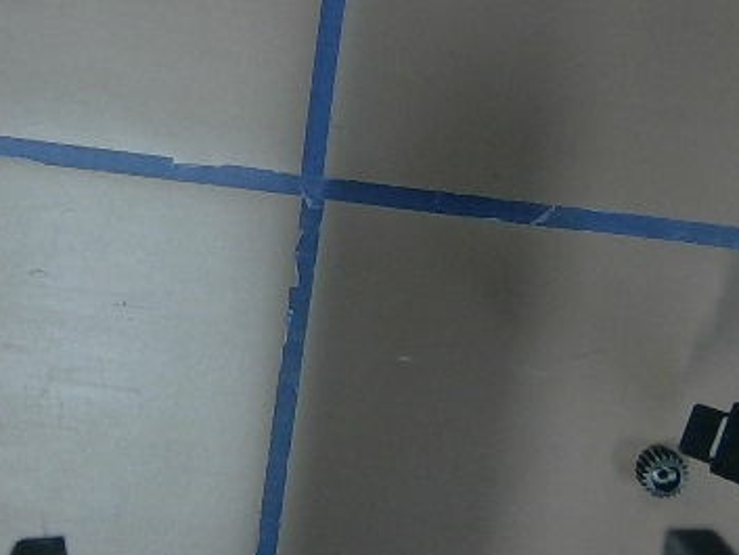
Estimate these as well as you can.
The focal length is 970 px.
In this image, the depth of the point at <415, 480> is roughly 47cm.
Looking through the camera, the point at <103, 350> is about 44cm away.
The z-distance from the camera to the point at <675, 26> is 42cm.
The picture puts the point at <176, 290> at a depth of 44cm.
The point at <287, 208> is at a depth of 43cm.
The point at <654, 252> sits 45cm from the camera.
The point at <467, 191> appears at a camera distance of 43cm.
